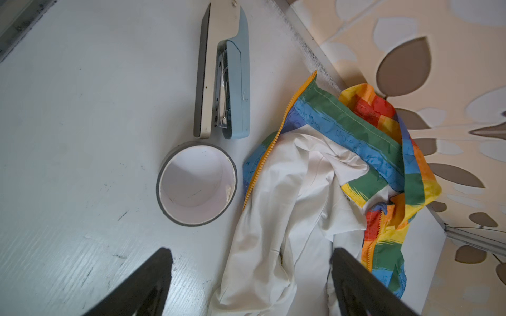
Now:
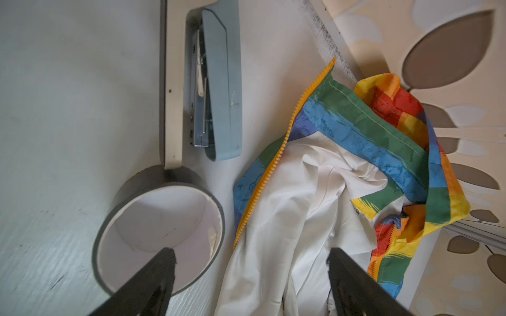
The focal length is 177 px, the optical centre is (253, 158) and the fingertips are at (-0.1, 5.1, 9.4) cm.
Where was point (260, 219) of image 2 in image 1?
[263, 186]
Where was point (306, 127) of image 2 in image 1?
[298, 121]
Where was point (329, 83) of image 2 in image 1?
[314, 89]
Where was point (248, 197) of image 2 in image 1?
[253, 169]
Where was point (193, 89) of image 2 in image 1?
[218, 89]
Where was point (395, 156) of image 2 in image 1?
[375, 148]
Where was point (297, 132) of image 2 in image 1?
[291, 124]
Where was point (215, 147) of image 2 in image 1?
[231, 128]
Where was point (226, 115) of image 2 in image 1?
[239, 106]
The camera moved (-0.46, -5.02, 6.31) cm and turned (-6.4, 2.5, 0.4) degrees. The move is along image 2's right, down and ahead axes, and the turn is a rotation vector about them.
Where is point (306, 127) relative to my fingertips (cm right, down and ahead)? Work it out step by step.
In image 1: (298, 121)
Lens distortion: small
Without the rotation = (298, 121) rotated by (6.4, -2.5, -0.4) degrees = (291, 100)
Shift in y = 100 - 127 = -27 px
Pixels from centre = 100 - 158 = -58 px
Depth = (focal length · move down - pixels from centre · move ahead) / shift = (177 · (-5.02) - (-58) · 6.31) / (-27) = (-888.54 - (-365.98)) / (-27) = -522.56 / (-27) = 19.4 cm
Right of the camera ≈ 5.9 cm
Down from the camera ≈ -3.1 cm
From the fingertips = (right, down, depth) - fingertips = (5.9, -3.1, 19.4) - (-0.1, 5.1, 9.4) = (6.0, -8.2, 10.0) cm
If I closed now, would that point be between the fingertips? no
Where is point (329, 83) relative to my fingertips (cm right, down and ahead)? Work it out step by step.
In image 1: (314, 89)
Lens distortion: small
Without the rotation = (314, 89) rotated by (6.4, -2.5, -0.4) degrees = (308, 66)
Shift in x = 308 - 329 = -21 px
Pixels from centre = 308 - 253 = 55 px
Depth = (focal length · move right - pixels from centre · move ahead) / shift = (177 · (-0.46) - 55 · 6.31) / (-21) = (-81.42 - 347.05) / (-21) = -428.47 / (-21) = 20.4 cm
Right of the camera ≈ 8.8 cm
Down from the camera ≈ -8.1 cm
From the fingertips = (right, down, depth) - fingertips = (8.8, -8.1, 20.4) - (-0.1, 5.1, 9.4) = (8.9, -13.2, 11.0) cm
If I closed now, would that point be between the fingertips? no
